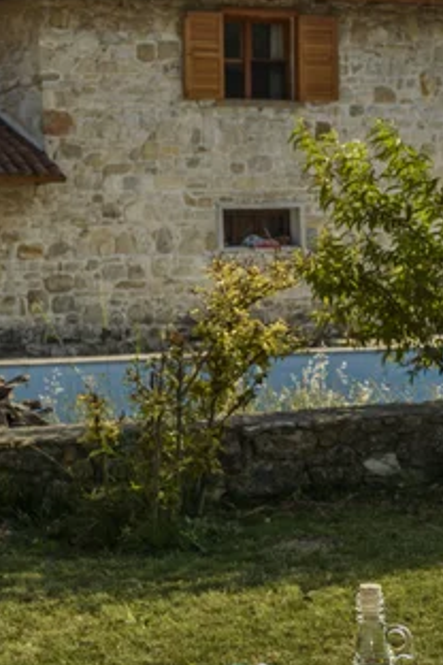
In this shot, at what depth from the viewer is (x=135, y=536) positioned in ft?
24.4

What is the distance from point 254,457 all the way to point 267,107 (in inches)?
521

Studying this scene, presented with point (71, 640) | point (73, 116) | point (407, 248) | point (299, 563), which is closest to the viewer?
point (71, 640)

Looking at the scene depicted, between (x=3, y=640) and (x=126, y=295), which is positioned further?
(x=126, y=295)

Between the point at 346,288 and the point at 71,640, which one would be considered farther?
the point at 346,288

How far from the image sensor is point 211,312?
778 cm

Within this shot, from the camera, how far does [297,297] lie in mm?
20982

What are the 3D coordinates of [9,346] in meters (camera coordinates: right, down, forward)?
(-2.49, 0.16, 19.79)

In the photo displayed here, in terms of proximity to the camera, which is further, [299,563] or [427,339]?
[427,339]

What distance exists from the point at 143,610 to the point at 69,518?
1.33m

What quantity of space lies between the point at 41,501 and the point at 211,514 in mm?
813

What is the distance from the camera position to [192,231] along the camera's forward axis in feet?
68.0

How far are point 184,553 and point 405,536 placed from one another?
102 cm

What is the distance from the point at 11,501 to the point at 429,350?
2.50 metres

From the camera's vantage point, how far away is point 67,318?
2010 centimetres

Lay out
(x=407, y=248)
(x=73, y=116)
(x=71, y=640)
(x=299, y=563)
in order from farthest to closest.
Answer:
(x=73, y=116) → (x=407, y=248) → (x=299, y=563) → (x=71, y=640)

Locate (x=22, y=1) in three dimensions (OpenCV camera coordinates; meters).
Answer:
(-2.34, -3.89, 20.11)

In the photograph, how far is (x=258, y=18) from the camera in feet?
68.9

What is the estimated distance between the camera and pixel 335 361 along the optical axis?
14.1m

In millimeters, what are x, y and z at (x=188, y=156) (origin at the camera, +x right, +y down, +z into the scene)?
(-402, -2141, 20706)

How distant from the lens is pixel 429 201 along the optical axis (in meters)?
9.01

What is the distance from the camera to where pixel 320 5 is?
21.0m

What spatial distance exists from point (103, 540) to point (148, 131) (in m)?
13.4
